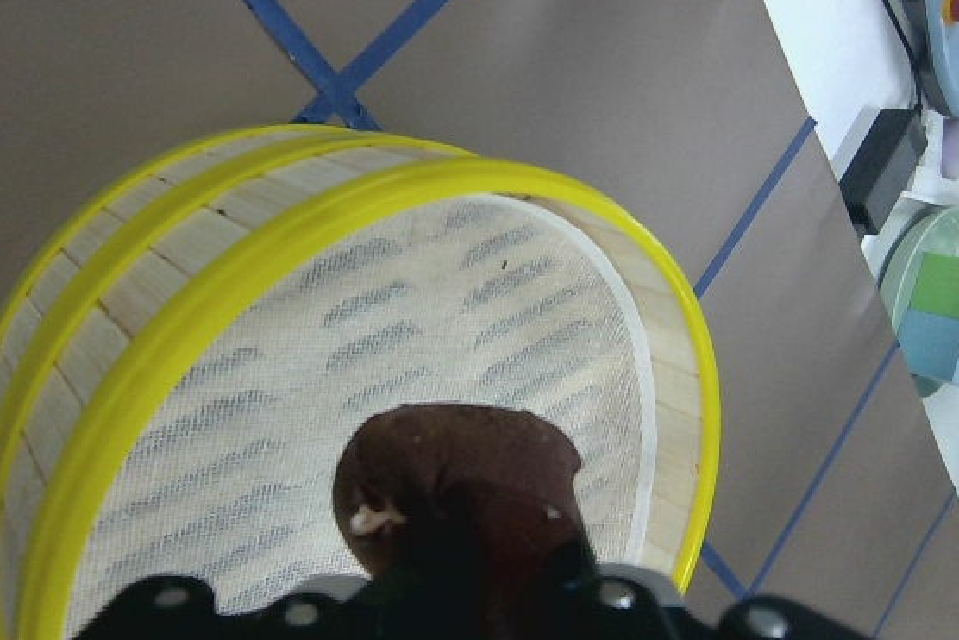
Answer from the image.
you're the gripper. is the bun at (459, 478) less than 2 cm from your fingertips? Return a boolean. false
